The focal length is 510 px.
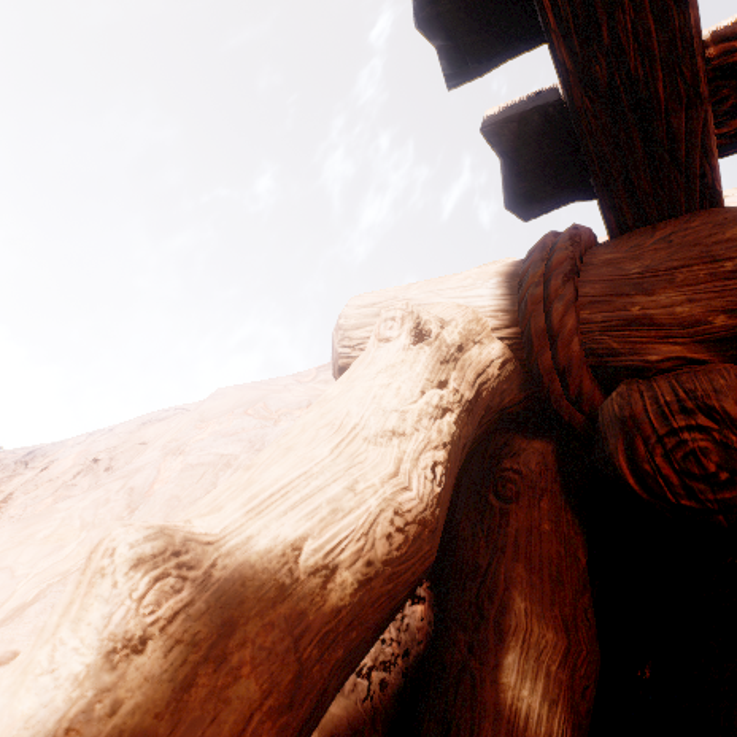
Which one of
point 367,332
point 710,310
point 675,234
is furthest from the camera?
point 367,332

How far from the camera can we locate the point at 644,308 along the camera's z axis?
1109mm

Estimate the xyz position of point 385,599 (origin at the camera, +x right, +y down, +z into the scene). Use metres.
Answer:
(0.03, 0.36, 0.81)

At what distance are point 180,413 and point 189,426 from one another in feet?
7.46

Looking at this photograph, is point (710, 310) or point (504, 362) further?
point (504, 362)

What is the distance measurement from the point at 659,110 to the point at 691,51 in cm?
12

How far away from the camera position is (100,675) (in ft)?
1.76

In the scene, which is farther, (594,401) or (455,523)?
(455,523)

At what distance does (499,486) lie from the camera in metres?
1.26

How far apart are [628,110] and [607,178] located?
17 centimetres

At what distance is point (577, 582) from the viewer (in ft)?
3.94

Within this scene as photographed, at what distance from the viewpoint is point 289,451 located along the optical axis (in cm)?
89

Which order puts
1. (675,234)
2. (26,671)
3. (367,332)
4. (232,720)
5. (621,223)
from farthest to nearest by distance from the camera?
1. (367,332)
2. (621,223)
3. (675,234)
4. (232,720)
5. (26,671)

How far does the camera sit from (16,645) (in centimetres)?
91

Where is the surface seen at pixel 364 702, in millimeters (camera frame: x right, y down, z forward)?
(-4, 810, 1279)

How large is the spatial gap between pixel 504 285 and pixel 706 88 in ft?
1.99

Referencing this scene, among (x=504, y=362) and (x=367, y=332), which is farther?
(x=367, y=332)

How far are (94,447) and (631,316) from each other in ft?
11.1

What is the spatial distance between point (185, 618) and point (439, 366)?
27.5 inches

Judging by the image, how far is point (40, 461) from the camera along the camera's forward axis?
3.35 metres

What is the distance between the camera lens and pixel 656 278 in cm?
112

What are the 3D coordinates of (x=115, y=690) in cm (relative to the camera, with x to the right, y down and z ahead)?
(-25, 32, 54)

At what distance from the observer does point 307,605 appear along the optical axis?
689 mm
